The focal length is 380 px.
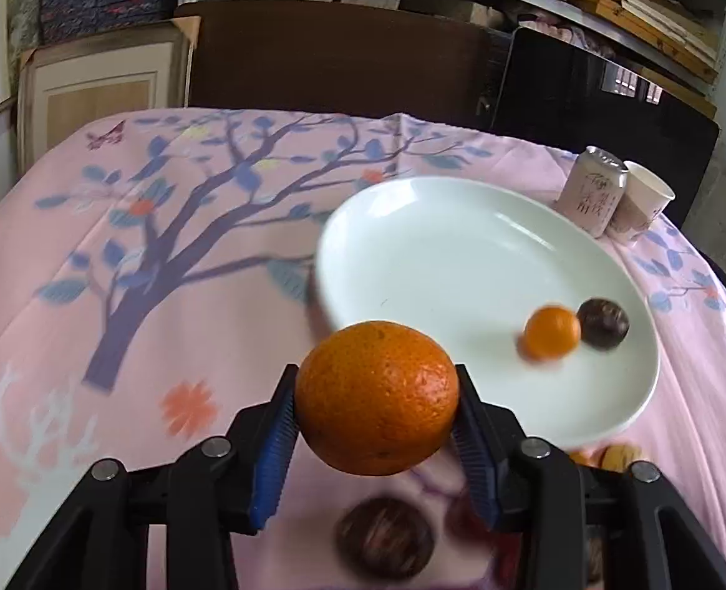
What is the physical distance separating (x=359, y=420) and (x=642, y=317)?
267 millimetres

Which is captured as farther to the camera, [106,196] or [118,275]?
[106,196]

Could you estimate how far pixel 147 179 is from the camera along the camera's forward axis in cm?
32.3

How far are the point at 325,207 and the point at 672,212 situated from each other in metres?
1.491

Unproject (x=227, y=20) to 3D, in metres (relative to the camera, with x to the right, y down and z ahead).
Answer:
(-0.375, -0.734, 0.794)

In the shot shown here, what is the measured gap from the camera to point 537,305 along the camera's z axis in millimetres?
274

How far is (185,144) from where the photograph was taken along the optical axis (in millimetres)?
369

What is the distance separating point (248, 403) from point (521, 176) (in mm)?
419

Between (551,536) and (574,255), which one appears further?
(574,255)

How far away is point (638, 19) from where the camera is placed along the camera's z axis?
0.721 metres

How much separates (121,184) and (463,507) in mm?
389

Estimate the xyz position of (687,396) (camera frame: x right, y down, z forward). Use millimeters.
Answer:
(266, 88, 223)

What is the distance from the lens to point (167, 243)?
0.869 feet

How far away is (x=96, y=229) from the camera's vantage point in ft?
0.868

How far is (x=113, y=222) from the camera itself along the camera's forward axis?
0.274 metres

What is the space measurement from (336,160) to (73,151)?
0.335m

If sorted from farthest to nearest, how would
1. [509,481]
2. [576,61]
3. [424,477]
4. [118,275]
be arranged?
[576,61]
[118,275]
[424,477]
[509,481]

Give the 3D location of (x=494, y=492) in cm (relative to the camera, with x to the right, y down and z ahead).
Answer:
(2.6, 4.0, 6.6)

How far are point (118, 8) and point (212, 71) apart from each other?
0.455 metres

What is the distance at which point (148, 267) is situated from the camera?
9.67 inches

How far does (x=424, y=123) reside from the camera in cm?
51.9

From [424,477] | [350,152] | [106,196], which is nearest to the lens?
[424,477]

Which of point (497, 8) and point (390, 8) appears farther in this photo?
point (497, 8)
